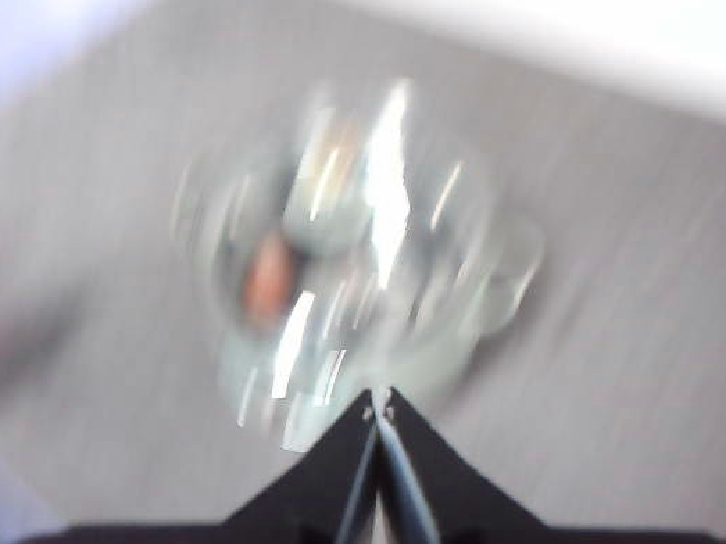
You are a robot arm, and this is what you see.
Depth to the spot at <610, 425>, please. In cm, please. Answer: roughly 52.7 centimeters
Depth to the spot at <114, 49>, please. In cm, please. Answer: roughly 89.4 centimeters
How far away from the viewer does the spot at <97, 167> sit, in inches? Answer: roughly 30.0 inches
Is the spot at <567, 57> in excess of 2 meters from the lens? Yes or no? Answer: no
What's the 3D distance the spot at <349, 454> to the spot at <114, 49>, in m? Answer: roughly 0.930 meters
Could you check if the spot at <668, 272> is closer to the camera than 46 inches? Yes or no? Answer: yes
